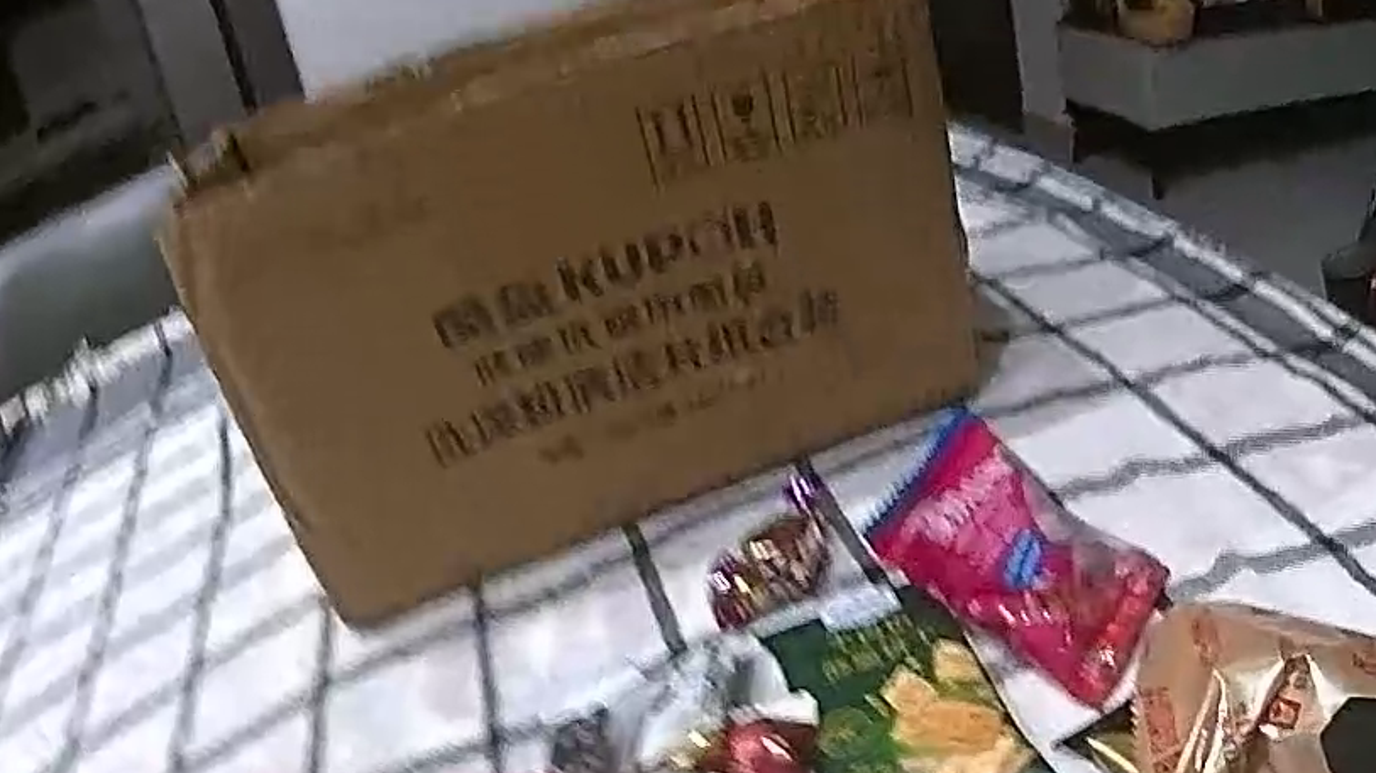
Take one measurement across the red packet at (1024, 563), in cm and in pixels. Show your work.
True span ≈ 3.8 cm
Edge pixels: (977, 627), (1064, 510)
Apparent span = √((1064 - 977)² + (627 - 510)²) = 146 px
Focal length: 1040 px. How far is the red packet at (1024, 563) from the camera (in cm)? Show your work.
Distance = focal length × true span / apparent span = 1040 × 3.8 / 146 = 27.1 cm
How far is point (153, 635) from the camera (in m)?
0.345
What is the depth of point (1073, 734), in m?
0.240
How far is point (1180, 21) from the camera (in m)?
2.038
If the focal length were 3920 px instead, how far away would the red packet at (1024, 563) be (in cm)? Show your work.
Distance = focal length × true span / apparent span = 3920 × 3.8 / 146 = 102.0 cm
